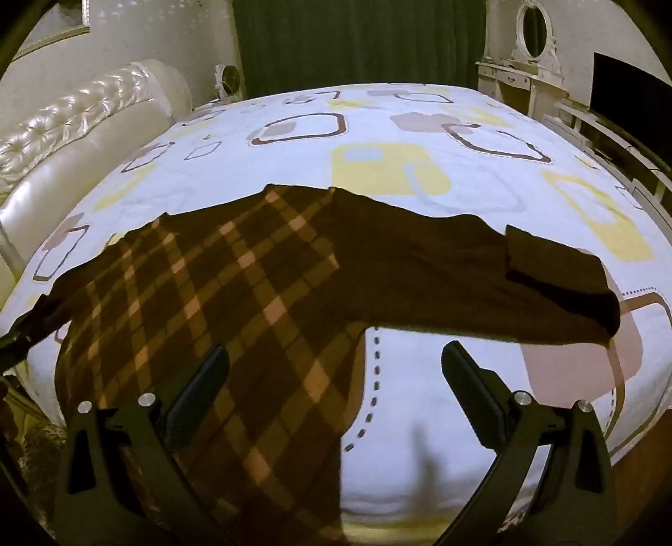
Depth reading at the spot at x=369, y=74?
Options: 41.6 inches | 170.9 inches | 84.3 inches
Answer: 84.3 inches
How far off is the spot at x=409, y=155 from whoever took this picture?
Options: 15.9 inches | 30.2 inches
Answer: 15.9 inches
Tell me the distance from the camera to the spot at x=516, y=148.
Options: 69.9 inches | 34.3 inches | 16.8 inches | 142.8 inches
Answer: 16.8 inches
Between the spot at x=287, y=51 and the spot at x=458, y=311, which is nearer the lens?
Options: the spot at x=458, y=311 | the spot at x=287, y=51
Answer: the spot at x=458, y=311
